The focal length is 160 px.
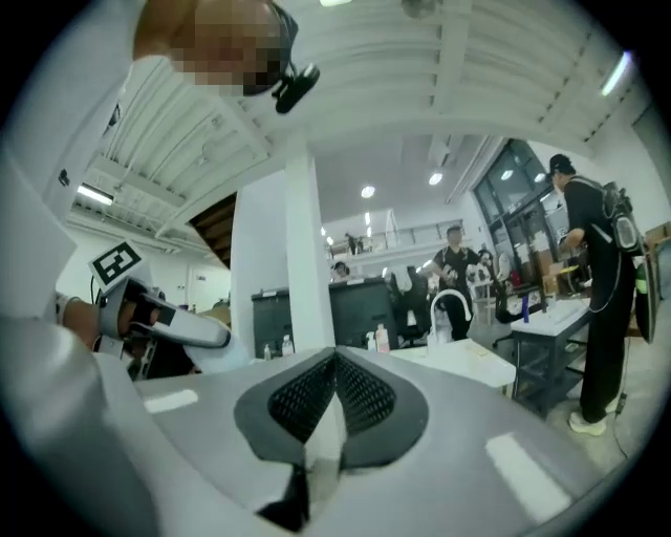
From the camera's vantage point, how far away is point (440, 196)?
585.8cm

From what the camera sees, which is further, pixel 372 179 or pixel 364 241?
pixel 364 241

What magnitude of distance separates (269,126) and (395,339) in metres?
2.29

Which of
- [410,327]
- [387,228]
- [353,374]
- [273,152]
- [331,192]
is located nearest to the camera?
[353,374]

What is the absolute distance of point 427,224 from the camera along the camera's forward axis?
5.93 m

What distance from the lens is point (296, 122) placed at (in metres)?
1.23

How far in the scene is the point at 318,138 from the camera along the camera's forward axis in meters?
1.26

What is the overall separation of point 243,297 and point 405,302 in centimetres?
175.4

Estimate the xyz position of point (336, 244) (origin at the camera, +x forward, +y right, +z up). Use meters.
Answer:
(6.875, 0.029, 1.020)

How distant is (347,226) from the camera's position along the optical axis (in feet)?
23.00

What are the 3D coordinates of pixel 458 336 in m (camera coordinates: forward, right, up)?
(1.638, 1.581, -0.872)

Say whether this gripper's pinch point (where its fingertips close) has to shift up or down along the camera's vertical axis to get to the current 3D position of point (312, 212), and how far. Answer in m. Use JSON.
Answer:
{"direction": "up", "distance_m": 0.466}

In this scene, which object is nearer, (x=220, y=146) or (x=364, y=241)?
(x=220, y=146)

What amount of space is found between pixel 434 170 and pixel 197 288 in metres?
8.46

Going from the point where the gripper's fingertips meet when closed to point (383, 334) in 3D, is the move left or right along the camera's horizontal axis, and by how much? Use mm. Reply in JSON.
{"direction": "right", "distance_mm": 283}

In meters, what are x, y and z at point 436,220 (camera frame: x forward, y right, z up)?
(5.870, 4.268, 1.999)

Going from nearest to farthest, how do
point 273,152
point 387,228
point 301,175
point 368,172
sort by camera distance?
point 301,175
point 273,152
point 368,172
point 387,228

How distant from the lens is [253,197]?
6.066ft

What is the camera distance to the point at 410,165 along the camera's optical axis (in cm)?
468.8

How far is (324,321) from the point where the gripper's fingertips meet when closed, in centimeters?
92.4

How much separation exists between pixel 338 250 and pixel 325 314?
592.7cm

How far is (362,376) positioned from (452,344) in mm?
1064

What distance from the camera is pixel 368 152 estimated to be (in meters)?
4.27

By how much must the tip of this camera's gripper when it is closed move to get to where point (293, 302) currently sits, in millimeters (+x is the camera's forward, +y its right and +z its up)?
(899, -270, -173)

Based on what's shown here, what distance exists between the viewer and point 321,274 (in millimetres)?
1095

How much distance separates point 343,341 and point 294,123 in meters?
2.08

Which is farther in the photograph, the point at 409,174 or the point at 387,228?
the point at 387,228
